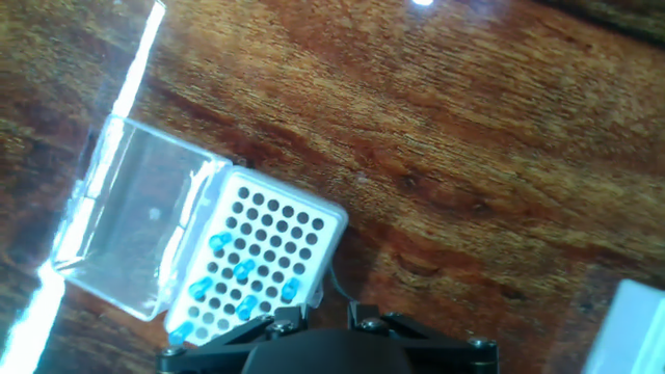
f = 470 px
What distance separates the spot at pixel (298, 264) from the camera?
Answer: 0.307 meters
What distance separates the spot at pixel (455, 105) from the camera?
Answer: 0.355 meters
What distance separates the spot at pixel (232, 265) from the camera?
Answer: 0.306 meters
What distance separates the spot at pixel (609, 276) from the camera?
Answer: 0.357 meters
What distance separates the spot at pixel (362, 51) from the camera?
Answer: 0.355 meters
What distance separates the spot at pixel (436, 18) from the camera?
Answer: 0.353 meters
